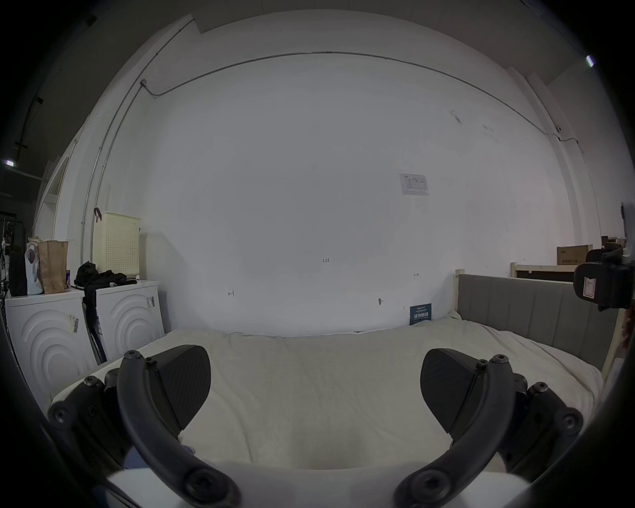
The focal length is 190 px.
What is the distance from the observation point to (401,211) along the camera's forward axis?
1165mm

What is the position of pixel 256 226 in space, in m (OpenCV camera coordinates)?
(-0.398, -0.187, 1.168)

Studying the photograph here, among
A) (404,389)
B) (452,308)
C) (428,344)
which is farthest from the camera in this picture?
(452,308)

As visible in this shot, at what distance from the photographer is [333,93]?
1186 millimetres

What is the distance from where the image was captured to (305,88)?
118.8 cm

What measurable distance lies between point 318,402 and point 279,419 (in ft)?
0.447

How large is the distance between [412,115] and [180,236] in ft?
6.938

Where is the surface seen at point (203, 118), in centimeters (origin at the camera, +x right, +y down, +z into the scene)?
(-102.3, -122.8, 119.7)

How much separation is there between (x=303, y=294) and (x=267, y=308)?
0.247 meters

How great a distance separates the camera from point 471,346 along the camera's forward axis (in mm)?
610

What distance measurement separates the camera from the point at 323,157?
1.177m

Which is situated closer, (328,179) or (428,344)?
(428,344)

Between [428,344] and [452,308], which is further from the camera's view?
[452,308]

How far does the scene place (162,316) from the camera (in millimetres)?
1155

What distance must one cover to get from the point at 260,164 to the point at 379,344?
1340mm

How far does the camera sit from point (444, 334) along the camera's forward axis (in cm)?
81.9

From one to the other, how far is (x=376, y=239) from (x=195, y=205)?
130.8 cm

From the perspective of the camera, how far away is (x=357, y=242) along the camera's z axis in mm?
1160

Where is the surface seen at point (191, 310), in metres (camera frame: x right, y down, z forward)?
(-0.932, 0.411, 1.153)

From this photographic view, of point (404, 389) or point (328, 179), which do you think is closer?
point (404, 389)

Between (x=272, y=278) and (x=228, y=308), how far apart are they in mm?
382

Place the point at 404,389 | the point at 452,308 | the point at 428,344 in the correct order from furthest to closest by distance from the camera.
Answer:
the point at 452,308
the point at 428,344
the point at 404,389

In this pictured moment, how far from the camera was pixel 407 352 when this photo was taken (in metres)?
0.730
